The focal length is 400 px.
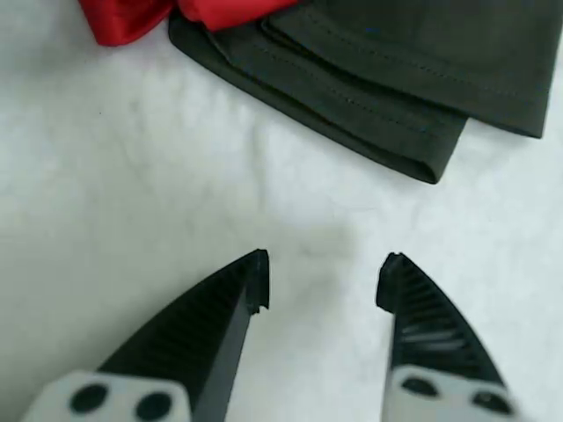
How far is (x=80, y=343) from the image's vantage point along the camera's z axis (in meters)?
0.138

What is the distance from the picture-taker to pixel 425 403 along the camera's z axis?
7.1 centimetres

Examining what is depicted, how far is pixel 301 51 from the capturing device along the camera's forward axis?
0.148 m

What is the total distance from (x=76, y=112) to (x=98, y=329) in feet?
0.263

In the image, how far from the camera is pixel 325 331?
0.145 metres

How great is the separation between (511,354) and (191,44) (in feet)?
0.551

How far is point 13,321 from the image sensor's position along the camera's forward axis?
5.38 inches

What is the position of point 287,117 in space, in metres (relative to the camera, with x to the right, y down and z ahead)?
(-0.001, -0.037, 0.156)

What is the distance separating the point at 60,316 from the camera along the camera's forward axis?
0.138 m

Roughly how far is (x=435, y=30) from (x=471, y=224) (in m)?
0.075

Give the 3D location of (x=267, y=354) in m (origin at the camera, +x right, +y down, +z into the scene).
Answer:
(-0.008, 0.051, 0.142)

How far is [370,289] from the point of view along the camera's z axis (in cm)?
14.9

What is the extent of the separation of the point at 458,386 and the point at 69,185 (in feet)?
0.454

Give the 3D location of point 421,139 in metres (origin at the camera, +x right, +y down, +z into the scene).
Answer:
(0.049, -0.027, 0.146)

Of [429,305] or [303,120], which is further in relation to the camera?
[303,120]

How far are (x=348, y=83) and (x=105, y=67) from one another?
9.3cm

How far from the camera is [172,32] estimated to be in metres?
0.151

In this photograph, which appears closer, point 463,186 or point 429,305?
point 429,305

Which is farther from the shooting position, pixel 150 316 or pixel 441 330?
pixel 150 316

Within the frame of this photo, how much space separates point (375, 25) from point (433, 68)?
27 millimetres

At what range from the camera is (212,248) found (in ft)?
0.479
